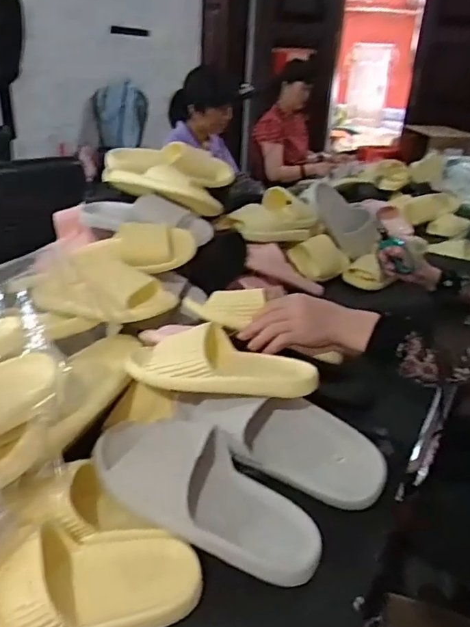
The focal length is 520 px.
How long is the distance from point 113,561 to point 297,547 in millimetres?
187

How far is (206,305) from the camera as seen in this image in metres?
0.780

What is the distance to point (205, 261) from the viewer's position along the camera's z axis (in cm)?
98.4

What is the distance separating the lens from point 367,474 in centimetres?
59.1

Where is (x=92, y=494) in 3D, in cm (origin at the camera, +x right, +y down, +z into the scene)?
(-15.9, 20.3, 58.4)

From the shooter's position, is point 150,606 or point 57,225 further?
point 57,225

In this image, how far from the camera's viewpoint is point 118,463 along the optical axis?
57.6 cm

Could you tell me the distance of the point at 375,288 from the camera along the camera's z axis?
4.287 feet

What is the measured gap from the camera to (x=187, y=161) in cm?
104.4

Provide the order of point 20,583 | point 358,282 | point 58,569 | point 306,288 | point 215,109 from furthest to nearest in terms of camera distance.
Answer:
1. point 215,109
2. point 358,282
3. point 306,288
4. point 58,569
5. point 20,583

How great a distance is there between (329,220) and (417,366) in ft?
2.427

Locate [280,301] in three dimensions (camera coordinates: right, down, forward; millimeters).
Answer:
(65, -17, 744)

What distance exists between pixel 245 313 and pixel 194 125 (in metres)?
1.591

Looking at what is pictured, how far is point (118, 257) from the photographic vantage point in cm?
83.4

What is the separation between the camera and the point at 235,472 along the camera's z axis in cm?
60.1

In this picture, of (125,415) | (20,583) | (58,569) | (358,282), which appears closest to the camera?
(20,583)

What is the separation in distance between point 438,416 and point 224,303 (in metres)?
0.399

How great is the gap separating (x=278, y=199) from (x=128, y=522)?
0.898 m

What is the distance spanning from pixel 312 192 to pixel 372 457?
870 mm

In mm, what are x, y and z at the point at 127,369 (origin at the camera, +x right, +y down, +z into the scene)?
(-136, 71, 661)

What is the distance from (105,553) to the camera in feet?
1.710

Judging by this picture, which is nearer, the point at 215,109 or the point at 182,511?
the point at 182,511

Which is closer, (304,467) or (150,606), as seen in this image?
(150,606)
